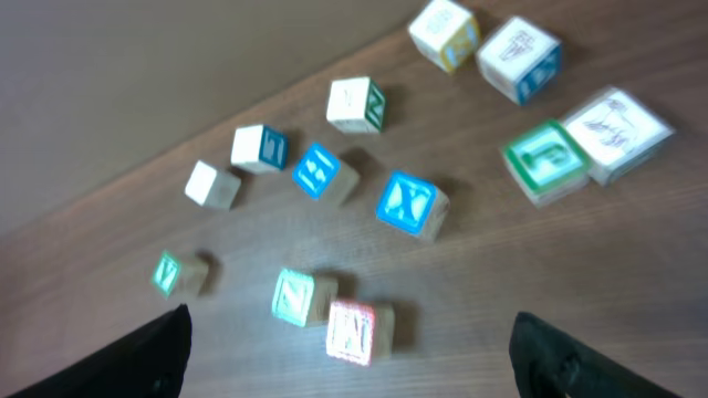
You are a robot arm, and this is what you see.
Sweeping your eyes across the image from left to right, which do you reach first, the small wooden cube @ x=305, y=292 or the blue-edged cube @ x=414, y=205? The small wooden cube
If a robot asked for the rightmost of the blue-edged cube @ x=414, y=205 and the pale wooden cube @ x=621, y=133 picked the blue-edged cube @ x=414, y=205, did it make a mistake? Yes
If the arm adds an item to the left end of the row formed by the pale wooden cube @ x=621, y=133 and the small wooden cube @ x=305, y=292, which one does it go next to, the small wooden cube @ x=305, y=292 or the pale wooden cube @ x=621, y=133? The small wooden cube
